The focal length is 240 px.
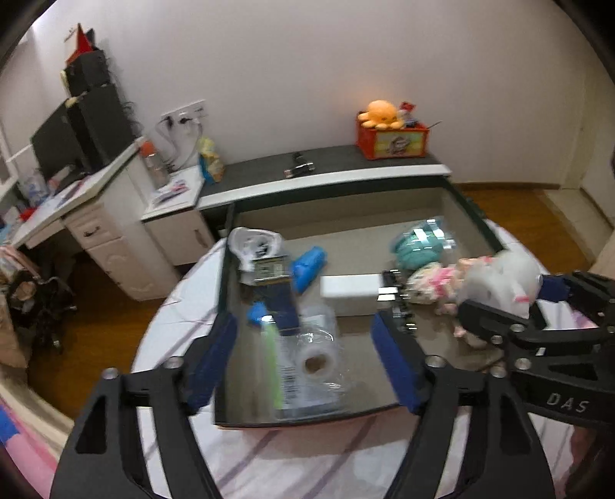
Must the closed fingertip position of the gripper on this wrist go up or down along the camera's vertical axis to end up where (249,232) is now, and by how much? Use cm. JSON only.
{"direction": "up", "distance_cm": 5.5}

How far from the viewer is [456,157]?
4.094ft

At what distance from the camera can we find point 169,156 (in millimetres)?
1054

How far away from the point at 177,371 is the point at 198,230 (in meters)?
1.040

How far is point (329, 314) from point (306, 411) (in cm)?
7.7

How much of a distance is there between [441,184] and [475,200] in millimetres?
1558

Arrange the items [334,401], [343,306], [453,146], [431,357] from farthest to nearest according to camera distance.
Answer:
[453,146]
[343,306]
[334,401]
[431,357]

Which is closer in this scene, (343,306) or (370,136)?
(343,306)

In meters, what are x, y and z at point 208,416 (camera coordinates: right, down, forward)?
(-0.081, 0.143, 0.158)

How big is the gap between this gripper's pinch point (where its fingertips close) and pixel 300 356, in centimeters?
5.0

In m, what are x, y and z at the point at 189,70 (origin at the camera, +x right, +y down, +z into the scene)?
(-0.520, -0.845, 0.763)

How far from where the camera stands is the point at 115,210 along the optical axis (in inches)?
28.42

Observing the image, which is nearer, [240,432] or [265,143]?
[240,432]

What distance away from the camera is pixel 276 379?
15.1 cm

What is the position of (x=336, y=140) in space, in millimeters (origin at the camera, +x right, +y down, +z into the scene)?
(182, -596, 1149)

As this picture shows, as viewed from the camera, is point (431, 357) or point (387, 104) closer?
point (431, 357)

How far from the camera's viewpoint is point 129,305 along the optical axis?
1109 millimetres

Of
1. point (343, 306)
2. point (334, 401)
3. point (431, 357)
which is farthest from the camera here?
point (343, 306)

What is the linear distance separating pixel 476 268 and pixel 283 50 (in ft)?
3.768

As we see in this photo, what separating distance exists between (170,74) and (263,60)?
45.1cm

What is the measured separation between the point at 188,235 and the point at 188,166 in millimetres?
416

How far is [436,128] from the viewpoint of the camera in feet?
3.623

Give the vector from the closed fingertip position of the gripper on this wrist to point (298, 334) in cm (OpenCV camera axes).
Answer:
(-0.2, 2.7, 4.0)

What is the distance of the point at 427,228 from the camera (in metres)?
0.205

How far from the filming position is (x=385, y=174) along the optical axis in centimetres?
92.9

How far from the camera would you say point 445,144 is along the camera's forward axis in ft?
3.870

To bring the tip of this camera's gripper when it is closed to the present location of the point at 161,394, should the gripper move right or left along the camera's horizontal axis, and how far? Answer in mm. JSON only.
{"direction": "left", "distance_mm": 43}
